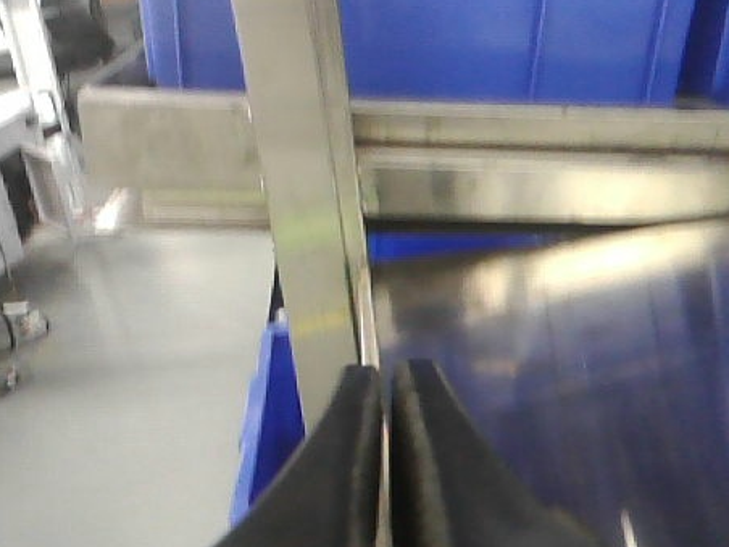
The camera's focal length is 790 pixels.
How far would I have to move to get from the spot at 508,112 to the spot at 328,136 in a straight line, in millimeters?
That's roughly 141 millimeters.
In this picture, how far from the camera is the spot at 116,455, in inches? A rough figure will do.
Its depth is about 69 inches.
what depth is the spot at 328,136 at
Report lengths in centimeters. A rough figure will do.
Its depth is about 52 centimeters.
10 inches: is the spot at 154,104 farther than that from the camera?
Yes
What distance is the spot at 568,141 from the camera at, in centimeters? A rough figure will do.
Around 58 centimeters.
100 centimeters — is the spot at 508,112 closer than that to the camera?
Yes
